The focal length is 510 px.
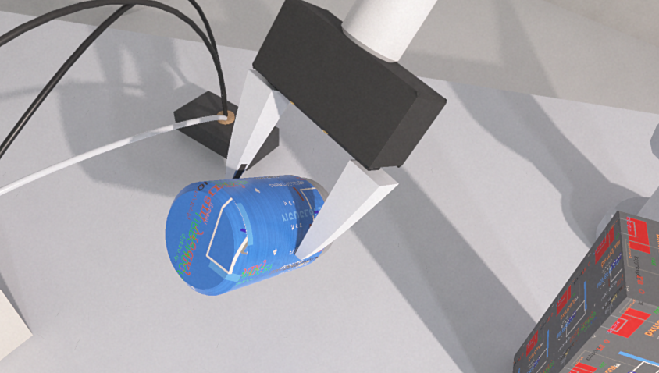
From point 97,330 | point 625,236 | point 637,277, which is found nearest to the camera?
point 637,277

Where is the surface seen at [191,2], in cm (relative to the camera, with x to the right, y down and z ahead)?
(-14.1, -18.8, 52.3)

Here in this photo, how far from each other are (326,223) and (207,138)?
342mm

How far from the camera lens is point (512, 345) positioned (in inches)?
19.63

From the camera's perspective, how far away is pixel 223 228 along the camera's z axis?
339 mm

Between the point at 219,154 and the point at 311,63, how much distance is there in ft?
1.134

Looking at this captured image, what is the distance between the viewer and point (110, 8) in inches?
89.17

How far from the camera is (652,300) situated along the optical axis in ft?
0.953

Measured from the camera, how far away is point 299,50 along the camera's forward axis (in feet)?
1.124

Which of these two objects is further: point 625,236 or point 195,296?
point 195,296

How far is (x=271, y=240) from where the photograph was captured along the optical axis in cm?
35.7

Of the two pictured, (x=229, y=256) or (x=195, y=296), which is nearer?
(x=229, y=256)

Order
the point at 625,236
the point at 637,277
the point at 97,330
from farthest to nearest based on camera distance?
the point at 97,330 → the point at 625,236 → the point at 637,277

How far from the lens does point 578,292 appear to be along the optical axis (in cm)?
36.7

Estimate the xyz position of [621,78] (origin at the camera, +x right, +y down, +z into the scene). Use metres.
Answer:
(1.283, -0.476, 2.246)

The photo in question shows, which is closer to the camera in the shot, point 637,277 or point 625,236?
point 637,277

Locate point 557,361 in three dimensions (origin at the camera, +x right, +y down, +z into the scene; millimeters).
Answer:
(165, 127, 370)

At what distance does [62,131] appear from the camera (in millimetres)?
670

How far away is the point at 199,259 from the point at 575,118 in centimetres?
63.8

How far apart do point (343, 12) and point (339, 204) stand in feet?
7.602

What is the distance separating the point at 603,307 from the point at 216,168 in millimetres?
460

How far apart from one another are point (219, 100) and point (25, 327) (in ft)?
1.163

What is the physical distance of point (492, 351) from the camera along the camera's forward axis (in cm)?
49.3
